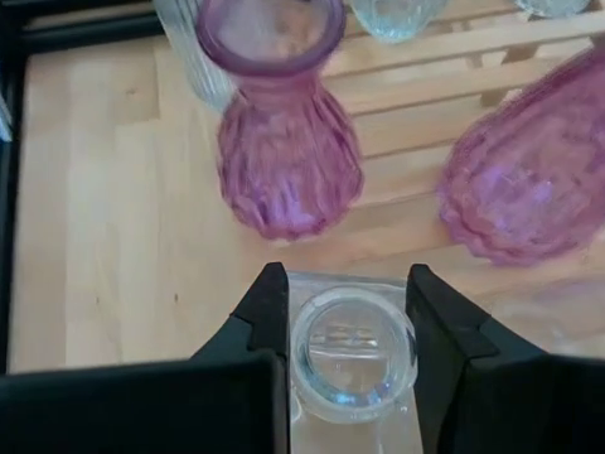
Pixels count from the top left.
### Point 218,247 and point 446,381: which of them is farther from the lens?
point 218,247

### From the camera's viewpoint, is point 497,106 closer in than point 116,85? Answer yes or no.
yes

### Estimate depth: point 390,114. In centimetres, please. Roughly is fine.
22

